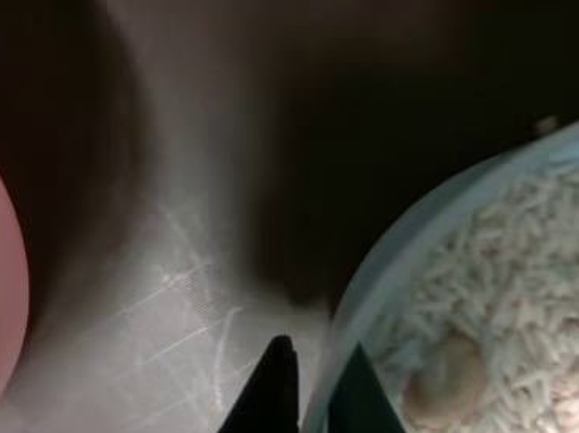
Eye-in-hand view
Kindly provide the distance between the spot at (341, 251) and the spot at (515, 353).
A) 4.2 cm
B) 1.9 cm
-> A) 4.2 cm
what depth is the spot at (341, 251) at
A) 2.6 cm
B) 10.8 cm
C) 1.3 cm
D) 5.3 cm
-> B) 10.8 cm
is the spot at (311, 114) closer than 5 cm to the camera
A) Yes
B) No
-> B) No
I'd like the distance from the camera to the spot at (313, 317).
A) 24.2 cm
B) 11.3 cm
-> B) 11.3 cm
